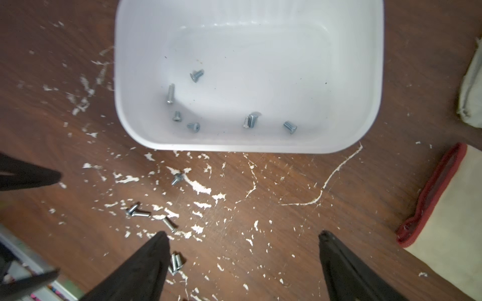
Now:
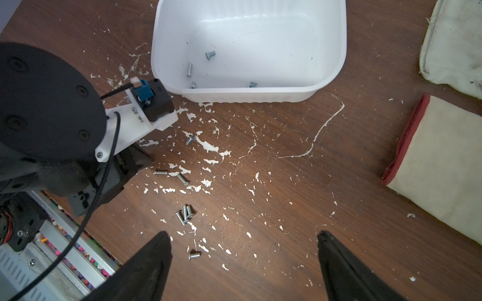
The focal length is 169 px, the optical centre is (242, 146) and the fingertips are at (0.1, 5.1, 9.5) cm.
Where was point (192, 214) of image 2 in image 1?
[182, 262]
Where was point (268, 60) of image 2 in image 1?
[272, 86]
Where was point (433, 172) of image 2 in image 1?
[458, 238]
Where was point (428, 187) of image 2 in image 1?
[450, 255]
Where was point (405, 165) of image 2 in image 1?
[427, 229]
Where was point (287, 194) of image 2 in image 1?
[289, 246]
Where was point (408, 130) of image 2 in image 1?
[434, 183]
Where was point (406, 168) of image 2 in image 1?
[428, 233]
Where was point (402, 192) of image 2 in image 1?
[420, 258]
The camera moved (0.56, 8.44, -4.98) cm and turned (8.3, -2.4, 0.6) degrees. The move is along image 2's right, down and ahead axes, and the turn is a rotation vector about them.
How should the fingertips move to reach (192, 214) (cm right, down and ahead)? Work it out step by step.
Same point in image 1: (182, 262)
Lens distortion: small
Without the rotation = (182, 262) rotated by (-8.3, 2.4, -0.6) degrees = (185, 301)
Shift in y = 301 - 214 = 87 px
Pixels from centre = 301 - 146 = 155 px
Depth = (focal length × move down - pixels from centre × move ahead) / shift = (169 × 8.44 - 155 × (-4.98)) / 87 = (1426.36 - (-771.9)) / 87 = 2198.26 / 87 = 25.3 cm
Right of the camera ≈ -7.5 cm
Down from the camera ≈ 9.5 cm
From the fingertips = (right, down, depth) - fingertips = (-7.5, 9.5, 25.3) - (0.1, 5.1, 9.5) = (-7.6, 4.4, 15.8) cm
If I closed now, would that point be between the fingertips? no
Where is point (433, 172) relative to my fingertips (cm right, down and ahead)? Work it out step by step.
Same point in image 1: (458, 238)
Lens distortion: small
Without the rotation = (458, 238) rotated by (-8.3, 2.4, -0.6) degrees = (503, 277)
Shift in y = 277 - 172 = 105 px
Pixels from centre = 277 - 146 = 131 px
Depth = (focal length × move down - pixels from centre × move ahead) / shift = (169 × 8.44 - 131 × (-4.98)) / 105 = (1426.36 - (-652.38)) / 105 = 2078.74 / 105 = 19.8 cm
Right of the camera ≈ 22.5 cm
Down from the camera ≈ 2.9 cm
From the fingertips = (right, down, depth) - fingertips = (22.5, 2.9, 19.8) - (0.1, 5.1, 9.5) = (22.4, -2.2, 10.3) cm
If I closed now, would that point be between the fingertips? no
